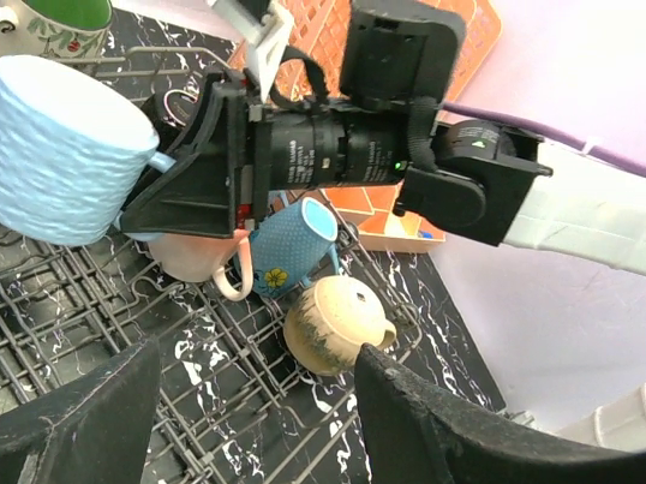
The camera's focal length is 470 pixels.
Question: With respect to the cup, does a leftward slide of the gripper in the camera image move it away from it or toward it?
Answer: toward it

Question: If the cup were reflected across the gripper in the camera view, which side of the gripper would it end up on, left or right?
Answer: right

